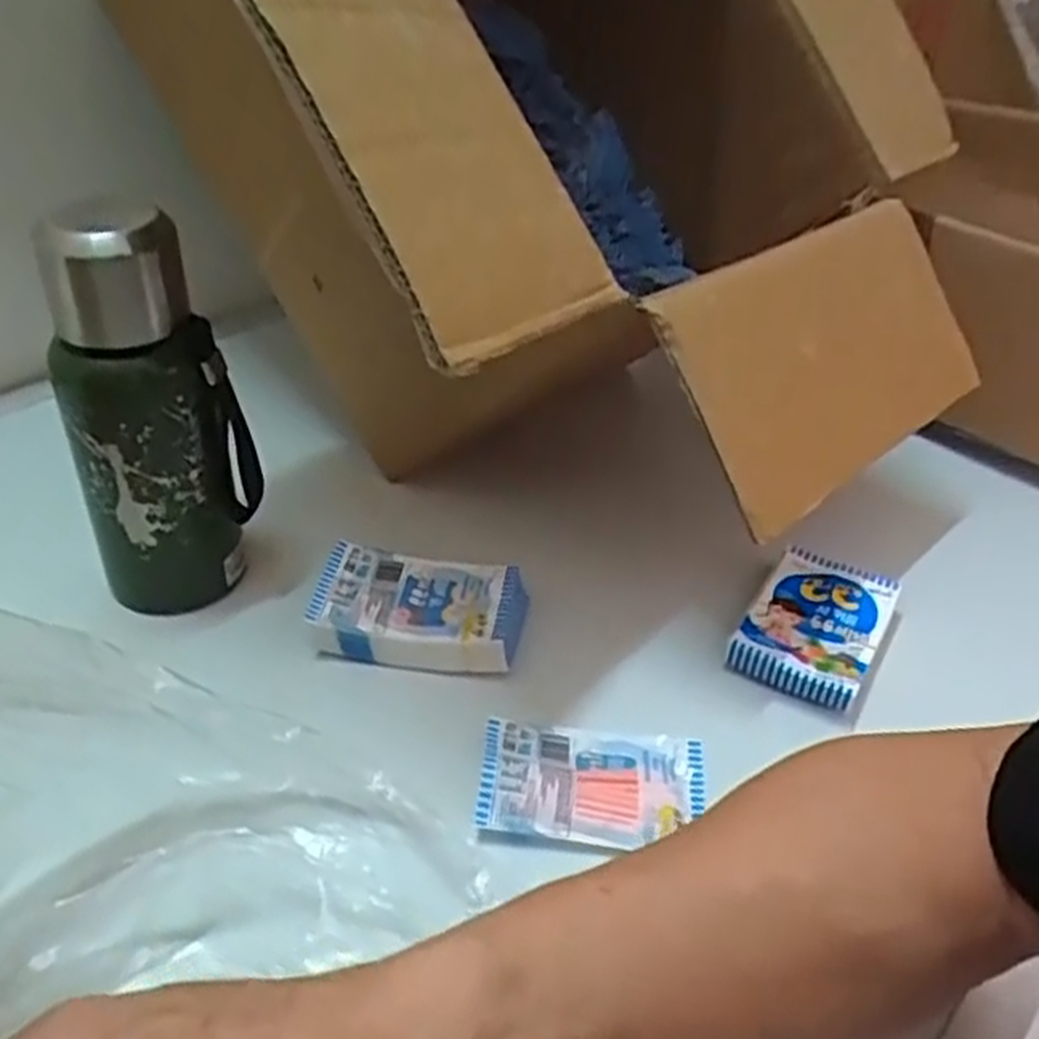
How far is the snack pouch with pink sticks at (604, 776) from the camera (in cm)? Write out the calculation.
Edges: (480, 776), (706, 801)
Actual span ~ 10.5 cm
Span in pixels = sqrt((706 - 480)**2 + (801 - 776)**2) = 227 px
Focal length ~ 970 px
Distance = focal length * actual span / span in pixels = 970 * 10.5 / 227 = 44.9 cm
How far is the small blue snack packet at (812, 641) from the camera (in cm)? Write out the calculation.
Edges: (840, 563), (786, 695)
Actual span ~ 7.9 cm
Span in pixels = sqrt((840 - 786)**2 + (695 - 563)**2) = 143 px
Distance = focal length * actual span / span in pixels = 970 * 7.9 / 143 = 53.6 cm
